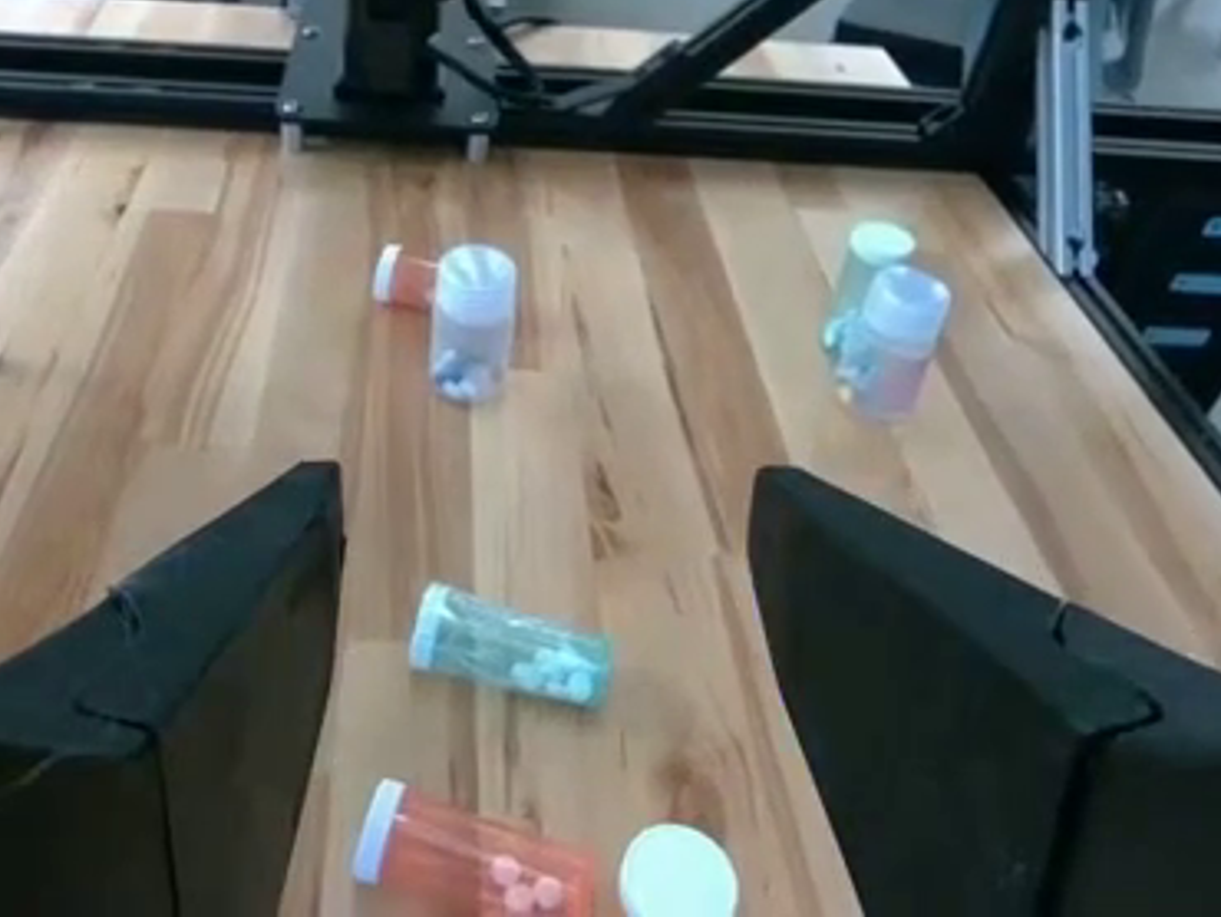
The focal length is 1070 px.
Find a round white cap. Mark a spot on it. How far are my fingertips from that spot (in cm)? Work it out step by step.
Where the fingertips would meet: pixel (568, 519), depth: about 11.0 cm
Round white cap: pixel (694, 865), depth: about 30.3 cm
Forward = object depth - fingertip depth = 30.3 - 11.0 = 19.3 cm
Right of the fingertips: about 5.4 cm
Down from the fingertips: about 13.3 cm
Distance = sqrt(forward^2 + right^2 + down^2) = sqrt(19.3^2 + 5.4^2 + 13.3^2) = 24.1 cm
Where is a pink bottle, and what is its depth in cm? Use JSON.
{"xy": [443, 855], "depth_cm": 30.1}
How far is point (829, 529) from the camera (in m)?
0.09
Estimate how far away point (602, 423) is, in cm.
44.5
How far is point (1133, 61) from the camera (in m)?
2.67
